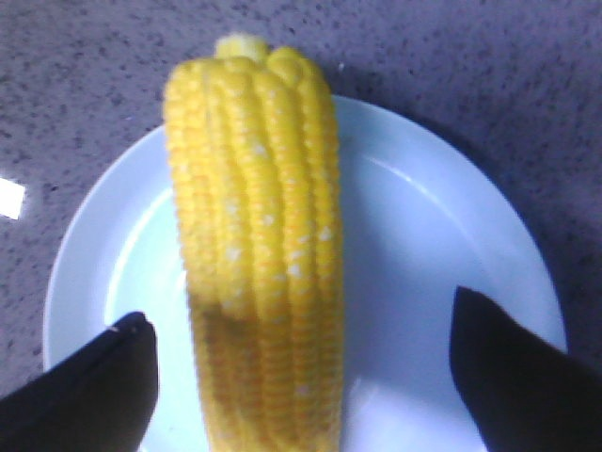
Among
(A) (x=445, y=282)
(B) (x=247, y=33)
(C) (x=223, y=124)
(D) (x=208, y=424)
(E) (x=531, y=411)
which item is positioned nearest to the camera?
(E) (x=531, y=411)

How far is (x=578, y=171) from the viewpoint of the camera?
15.8 cm

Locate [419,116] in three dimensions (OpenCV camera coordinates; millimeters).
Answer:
(44, -36, 169)

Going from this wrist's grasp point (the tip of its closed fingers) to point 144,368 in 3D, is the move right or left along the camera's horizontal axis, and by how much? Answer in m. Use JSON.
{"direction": "left", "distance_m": 0.038}

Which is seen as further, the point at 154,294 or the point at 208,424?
the point at 154,294

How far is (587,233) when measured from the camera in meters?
0.16

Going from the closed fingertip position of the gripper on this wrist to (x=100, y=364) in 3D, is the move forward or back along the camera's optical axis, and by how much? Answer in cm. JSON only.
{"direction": "back", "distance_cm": 2.8}

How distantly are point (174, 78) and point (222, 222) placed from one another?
4.2 cm

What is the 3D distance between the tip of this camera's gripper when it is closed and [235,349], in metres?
0.02

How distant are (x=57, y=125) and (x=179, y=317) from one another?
0.10 metres

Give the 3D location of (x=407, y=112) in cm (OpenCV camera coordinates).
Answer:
(4.0, -3.8, 17.0)

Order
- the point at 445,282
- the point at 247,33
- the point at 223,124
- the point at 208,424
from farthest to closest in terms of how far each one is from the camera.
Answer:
the point at 247,33, the point at 445,282, the point at 208,424, the point at 223,124

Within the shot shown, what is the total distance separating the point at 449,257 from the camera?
0.16m

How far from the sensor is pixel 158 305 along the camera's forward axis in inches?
7.39

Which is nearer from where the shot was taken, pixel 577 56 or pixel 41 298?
pixel 577 56

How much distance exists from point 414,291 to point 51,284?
0.446ft

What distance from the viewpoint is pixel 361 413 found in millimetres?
170

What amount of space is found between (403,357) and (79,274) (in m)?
0.13

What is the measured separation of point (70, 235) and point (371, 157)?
0.381ft

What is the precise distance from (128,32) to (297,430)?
167 mm

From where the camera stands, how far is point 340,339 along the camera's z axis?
14.0 cm

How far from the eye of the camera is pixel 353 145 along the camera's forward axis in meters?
0.17

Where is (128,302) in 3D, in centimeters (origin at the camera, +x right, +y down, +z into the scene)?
(-6.9, 3.5, 18.8)

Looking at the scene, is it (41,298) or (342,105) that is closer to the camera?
(342,105)

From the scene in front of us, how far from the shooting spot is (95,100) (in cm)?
19.8

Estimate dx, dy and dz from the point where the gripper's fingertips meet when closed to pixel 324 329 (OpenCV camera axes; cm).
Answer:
(0.4, 0.1, 1.6)

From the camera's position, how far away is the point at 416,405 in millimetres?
166
